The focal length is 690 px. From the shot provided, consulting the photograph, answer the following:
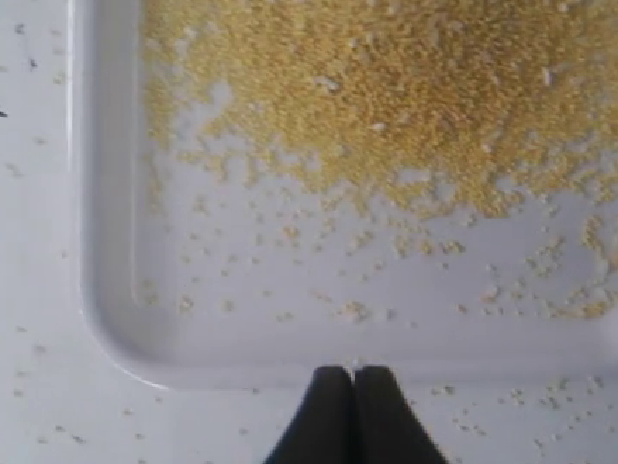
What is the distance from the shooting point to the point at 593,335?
225 millimetres

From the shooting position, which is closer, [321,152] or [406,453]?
[406,453]

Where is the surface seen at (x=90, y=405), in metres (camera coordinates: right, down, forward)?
(-0.064, 0.051, 0.208)

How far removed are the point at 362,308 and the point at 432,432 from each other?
0.049 meters

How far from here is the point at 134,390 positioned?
209 millimetres

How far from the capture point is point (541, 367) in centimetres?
22.2

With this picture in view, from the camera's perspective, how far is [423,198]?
0.211 m

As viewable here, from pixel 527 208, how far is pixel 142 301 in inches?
4.77

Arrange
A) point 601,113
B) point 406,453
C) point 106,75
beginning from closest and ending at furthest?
point 406,453 < point 106,75 < point 601,113

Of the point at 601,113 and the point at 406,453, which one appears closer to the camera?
the point at 406,453

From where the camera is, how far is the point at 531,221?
0.217 m

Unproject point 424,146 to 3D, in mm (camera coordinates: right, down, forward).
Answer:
(35, -26, 208)

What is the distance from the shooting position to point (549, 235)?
219 millimetres

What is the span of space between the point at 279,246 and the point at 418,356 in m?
0.056

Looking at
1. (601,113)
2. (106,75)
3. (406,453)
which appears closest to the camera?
(406,453)

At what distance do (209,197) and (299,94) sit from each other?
40 millimetres

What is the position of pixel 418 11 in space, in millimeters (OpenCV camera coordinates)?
(32, -63, 199)

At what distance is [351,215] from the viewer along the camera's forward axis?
209 mm

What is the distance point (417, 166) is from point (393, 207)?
1.4cm

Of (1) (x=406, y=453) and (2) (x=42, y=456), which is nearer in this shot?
(1) (x=406, y=453)

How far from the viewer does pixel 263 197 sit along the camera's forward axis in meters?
0.205

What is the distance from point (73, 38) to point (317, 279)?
96 millimetres

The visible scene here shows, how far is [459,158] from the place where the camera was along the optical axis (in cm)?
21.0
